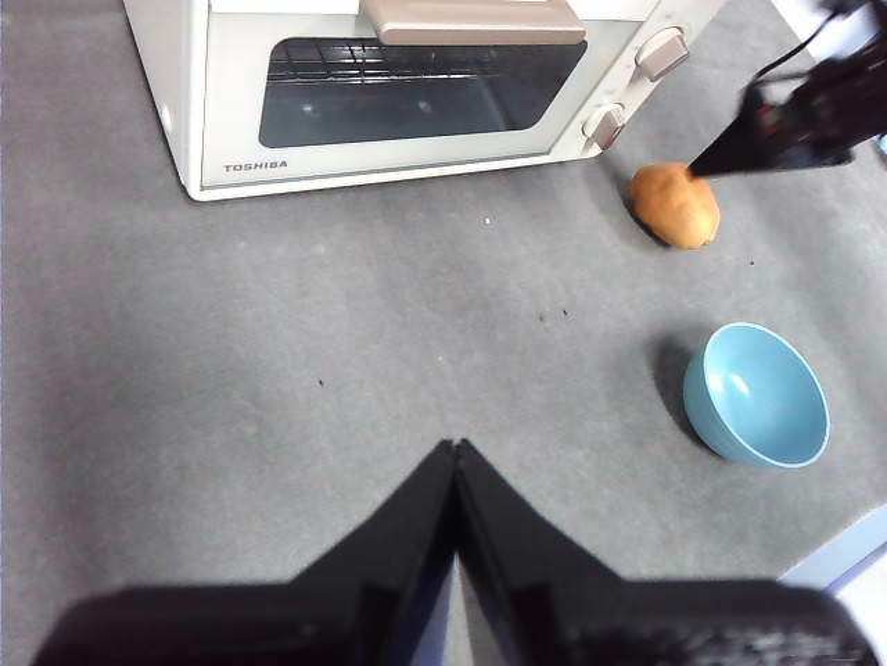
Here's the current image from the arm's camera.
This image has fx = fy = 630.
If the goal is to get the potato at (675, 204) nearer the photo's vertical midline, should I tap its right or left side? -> Right.
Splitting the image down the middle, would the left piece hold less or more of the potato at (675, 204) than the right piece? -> Less.
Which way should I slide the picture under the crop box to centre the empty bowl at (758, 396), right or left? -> Left.
